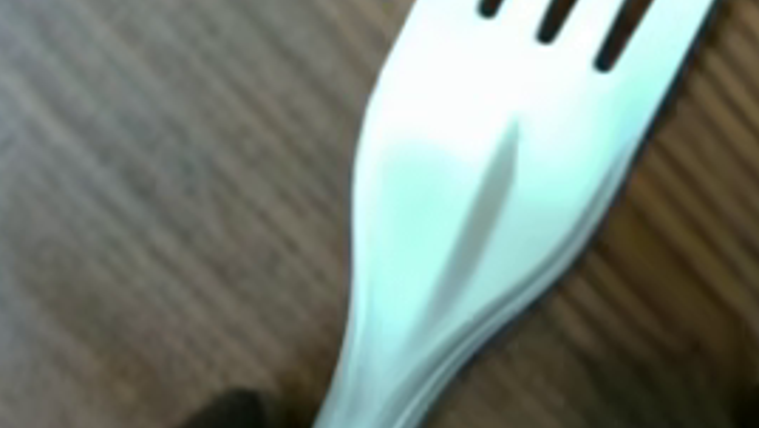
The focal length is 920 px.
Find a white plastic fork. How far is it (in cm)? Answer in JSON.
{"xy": [502, 131], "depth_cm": 9.5}
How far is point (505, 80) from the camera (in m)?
0.094
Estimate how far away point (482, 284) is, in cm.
9.6
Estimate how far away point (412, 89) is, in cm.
9.5
